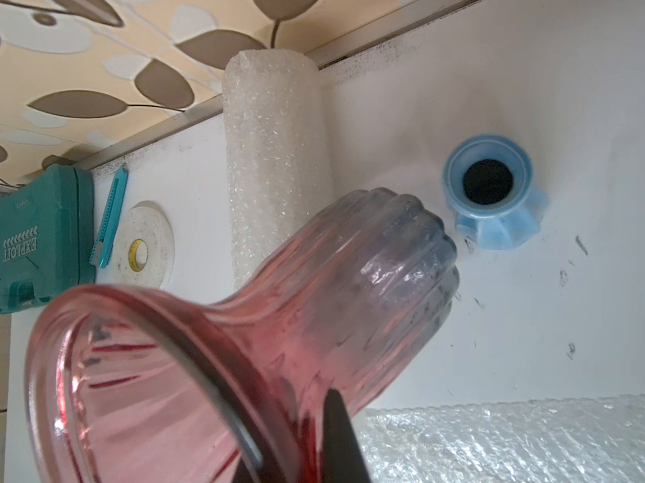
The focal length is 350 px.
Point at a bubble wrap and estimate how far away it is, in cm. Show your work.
Position in the image: (273, 118)
Opposite edges: (228, 170), (329, 164)
Span in pixels = √((329 − 228)² + (170 − 164)²) = 101 px
True span ≈ 9.0 cm
Depth = focal length × true span / span in pixels = 350 × 9.0 / 101 = 31.2 cm
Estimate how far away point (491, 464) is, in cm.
25.4
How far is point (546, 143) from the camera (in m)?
0.258
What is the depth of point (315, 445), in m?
0.076
